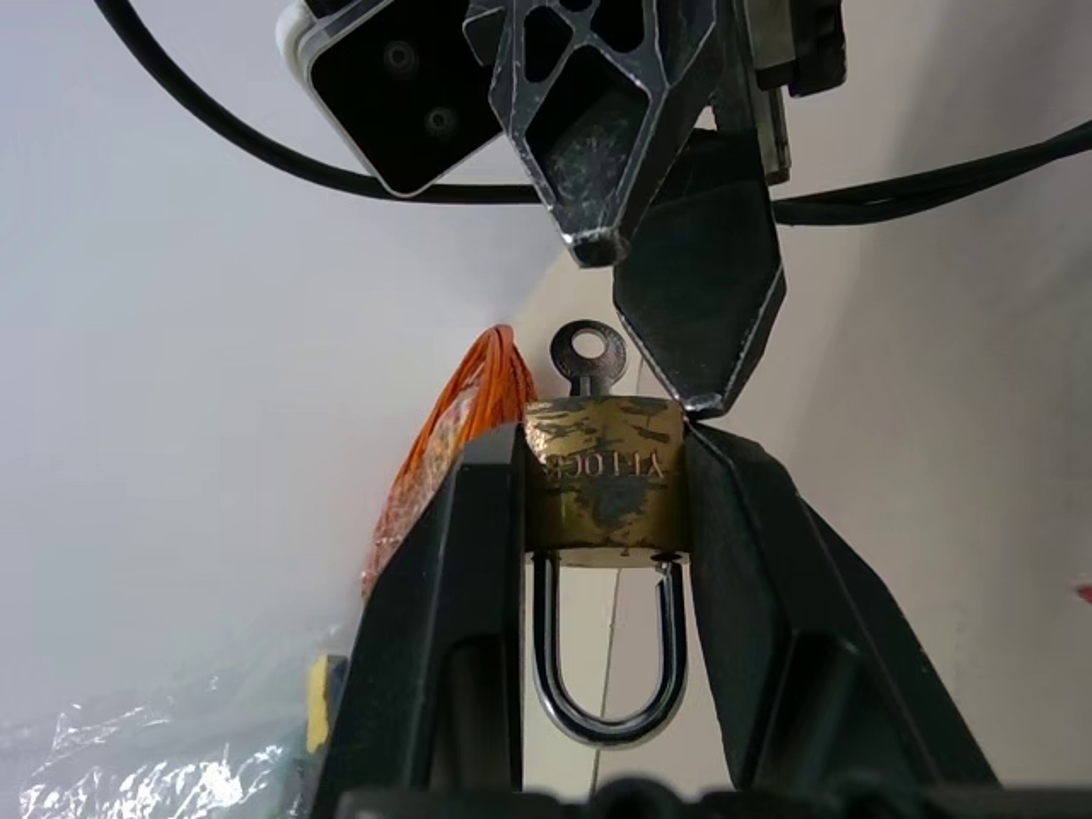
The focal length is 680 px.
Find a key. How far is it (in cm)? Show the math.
Pixel: (589, 362)
Opposite edges: (551, 357), (627, 357)
Apparent size = 627 - 551 = 76 px
True size: about 1.2 cm
Depth = focal length * true size / apparent size = 680 * 1.2 / 76 = 10.7 cm
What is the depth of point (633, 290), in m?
0.128
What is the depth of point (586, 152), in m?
0.082
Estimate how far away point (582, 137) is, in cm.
8.2
